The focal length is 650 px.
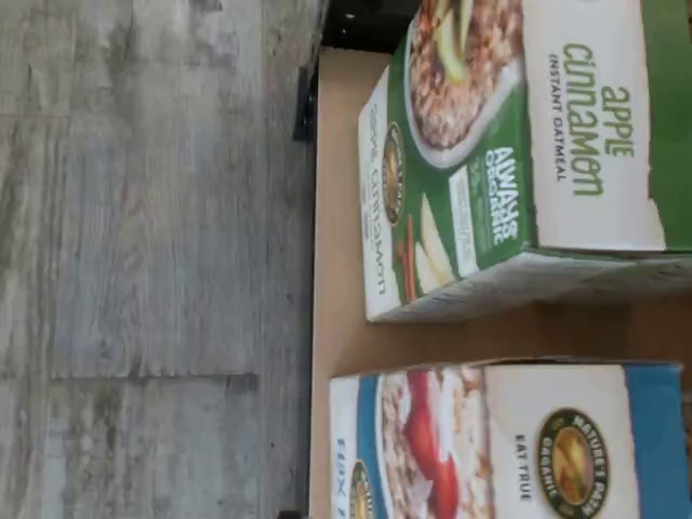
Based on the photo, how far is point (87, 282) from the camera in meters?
0.432

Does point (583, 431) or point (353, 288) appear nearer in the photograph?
point (583, 431)

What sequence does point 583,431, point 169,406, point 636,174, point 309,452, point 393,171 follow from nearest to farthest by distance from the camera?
1. point 583,431
2. point 636,174
3. point 393,171
4. point 309,452
5. point 169,406

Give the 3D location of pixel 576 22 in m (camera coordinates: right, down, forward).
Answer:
(0.068, -0.077, 0.202)

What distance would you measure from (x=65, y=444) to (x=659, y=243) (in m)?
0.365

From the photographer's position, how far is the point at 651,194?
0.198m

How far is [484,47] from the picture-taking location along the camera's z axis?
0.212 meters

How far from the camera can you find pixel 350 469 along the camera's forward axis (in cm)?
29.8

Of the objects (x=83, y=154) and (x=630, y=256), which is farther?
(x=83, y=154)

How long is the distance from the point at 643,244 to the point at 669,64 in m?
0.061

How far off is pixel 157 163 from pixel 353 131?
0.148 m

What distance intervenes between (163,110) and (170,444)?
9.06 inches

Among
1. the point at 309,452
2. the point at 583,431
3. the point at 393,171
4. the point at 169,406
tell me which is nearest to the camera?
the point at 583,431

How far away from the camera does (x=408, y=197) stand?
11.24 inches

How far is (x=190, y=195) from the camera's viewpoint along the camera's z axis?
0.456 meters

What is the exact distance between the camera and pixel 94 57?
1.522 feet

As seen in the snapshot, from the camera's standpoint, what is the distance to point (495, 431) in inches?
6.80

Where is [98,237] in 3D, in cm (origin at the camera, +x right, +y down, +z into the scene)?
(-17.2, -2.3, 43.9)

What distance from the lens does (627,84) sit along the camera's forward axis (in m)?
0.203

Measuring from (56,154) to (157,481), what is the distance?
8.99 inches

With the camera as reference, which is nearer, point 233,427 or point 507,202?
point 507,202

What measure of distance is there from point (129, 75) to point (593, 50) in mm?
359

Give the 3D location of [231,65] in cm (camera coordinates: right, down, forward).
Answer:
(-9.0, -15.1, 48.1)
